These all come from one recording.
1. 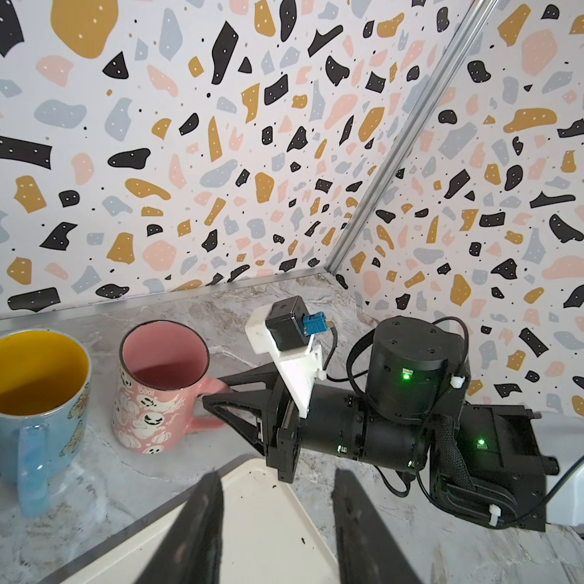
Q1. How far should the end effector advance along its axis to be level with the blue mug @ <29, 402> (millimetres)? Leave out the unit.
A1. 189

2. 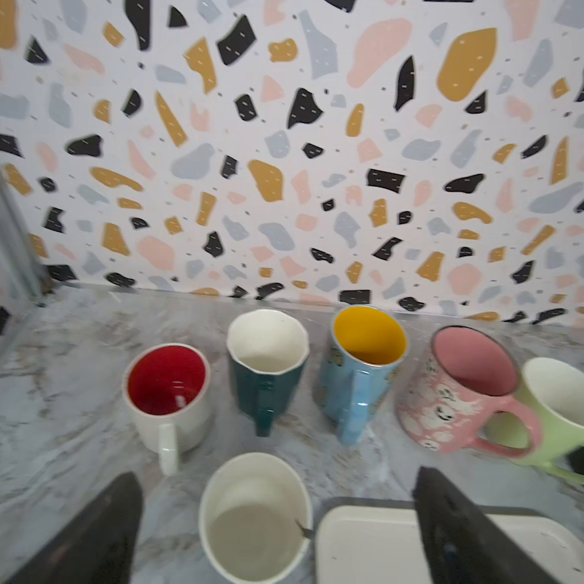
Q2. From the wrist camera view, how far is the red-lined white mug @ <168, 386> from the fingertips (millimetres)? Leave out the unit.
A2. 319

